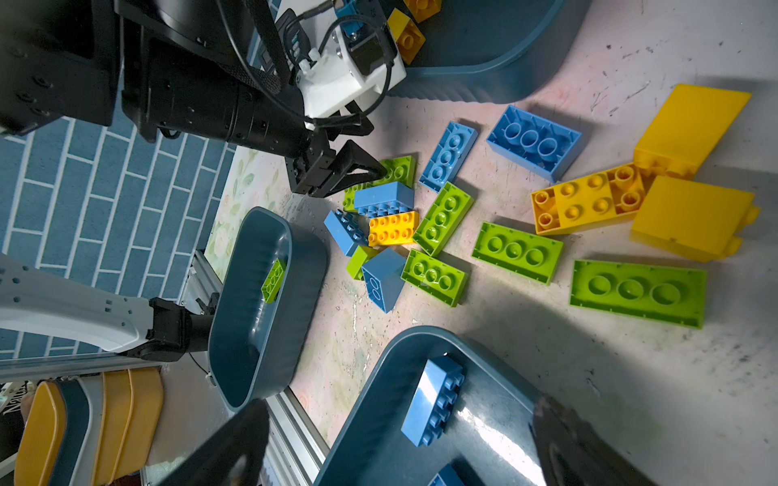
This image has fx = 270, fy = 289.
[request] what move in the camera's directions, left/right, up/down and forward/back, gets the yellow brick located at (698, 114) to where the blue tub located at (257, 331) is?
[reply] Left by 404 mm; down by 198 mm; forward by 318 mm
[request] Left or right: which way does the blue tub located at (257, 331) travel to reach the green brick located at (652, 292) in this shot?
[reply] Right
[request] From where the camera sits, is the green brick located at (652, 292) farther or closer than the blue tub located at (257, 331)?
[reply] Closer
